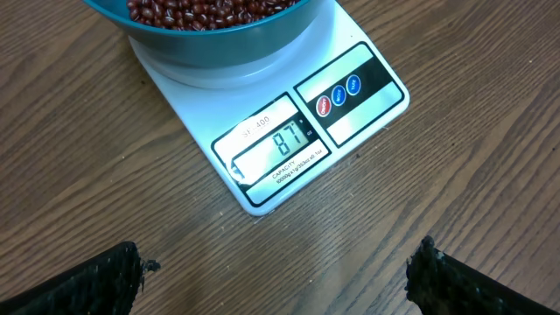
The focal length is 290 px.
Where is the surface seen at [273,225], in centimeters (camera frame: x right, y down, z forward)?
(-0.6, 4.9, 20.8)

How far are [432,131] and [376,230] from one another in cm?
9.2

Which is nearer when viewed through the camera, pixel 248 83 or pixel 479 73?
pixel 248 83

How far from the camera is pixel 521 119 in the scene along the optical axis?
22.9 centimetres

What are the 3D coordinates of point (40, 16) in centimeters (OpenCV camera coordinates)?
(-20.5, -12.1, 24.0)

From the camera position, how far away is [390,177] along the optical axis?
0.217 meters

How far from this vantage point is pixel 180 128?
22.2 centimetres

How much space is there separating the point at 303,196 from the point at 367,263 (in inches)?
2.62

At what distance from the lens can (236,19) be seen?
205 millimetres

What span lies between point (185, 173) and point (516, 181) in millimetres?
256

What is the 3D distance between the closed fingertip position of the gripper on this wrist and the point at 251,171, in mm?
107

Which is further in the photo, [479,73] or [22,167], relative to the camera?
[479,73]

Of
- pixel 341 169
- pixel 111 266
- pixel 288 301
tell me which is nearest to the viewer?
pixel 111 266

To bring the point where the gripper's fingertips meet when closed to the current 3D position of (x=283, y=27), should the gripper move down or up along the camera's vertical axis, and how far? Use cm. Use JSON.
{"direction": "up", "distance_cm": 10.1}

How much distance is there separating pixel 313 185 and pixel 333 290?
76 millimetres

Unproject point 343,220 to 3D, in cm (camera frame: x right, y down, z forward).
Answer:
(4.6, 4.6, 21.0)

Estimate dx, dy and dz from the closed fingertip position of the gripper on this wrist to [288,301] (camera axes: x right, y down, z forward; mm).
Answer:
(6, 66, 102)

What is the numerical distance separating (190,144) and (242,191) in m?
0.060

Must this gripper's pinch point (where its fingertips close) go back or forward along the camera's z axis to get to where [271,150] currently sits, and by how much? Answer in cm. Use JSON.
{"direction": "forward", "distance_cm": 10.6}

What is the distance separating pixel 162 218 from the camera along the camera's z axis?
20.7cm

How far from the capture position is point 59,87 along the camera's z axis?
0.746 feet

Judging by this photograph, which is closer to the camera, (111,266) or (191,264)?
(111,266)

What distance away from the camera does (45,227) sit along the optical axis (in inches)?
8.03

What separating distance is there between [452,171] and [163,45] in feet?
0.718

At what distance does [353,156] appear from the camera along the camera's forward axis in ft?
0.722

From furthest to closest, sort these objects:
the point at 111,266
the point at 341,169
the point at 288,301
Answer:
the point at 341,169 > the point at 288,301 > the point at 111,266

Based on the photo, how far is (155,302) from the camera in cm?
19.5
